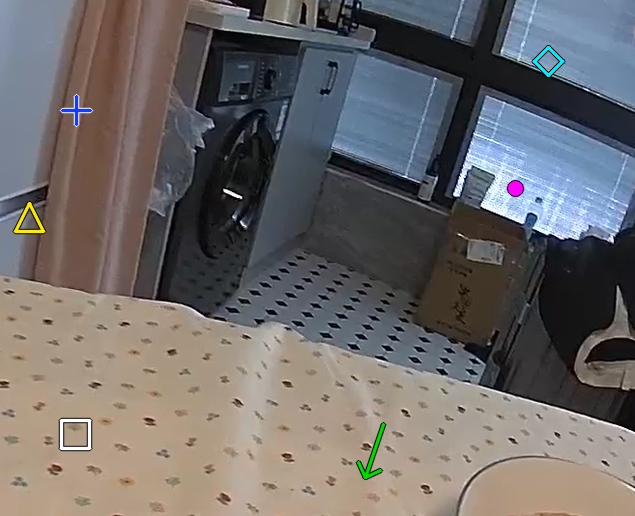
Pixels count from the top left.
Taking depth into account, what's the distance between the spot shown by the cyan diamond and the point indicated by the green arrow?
Just about 257.4 centimetres.
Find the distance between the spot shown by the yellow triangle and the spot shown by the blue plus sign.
My estimate is 19.8 centimetres.
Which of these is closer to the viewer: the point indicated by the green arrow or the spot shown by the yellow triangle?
The point indicated by the green arrow is in front.
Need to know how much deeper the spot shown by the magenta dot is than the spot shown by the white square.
246.2 centimetres, approximately.
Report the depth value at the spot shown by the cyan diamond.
About 264.8 centimetres.
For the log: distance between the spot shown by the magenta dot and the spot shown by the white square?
Around 265.9 centimetres, point to point.
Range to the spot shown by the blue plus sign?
I'd say 113.7 centimetres.
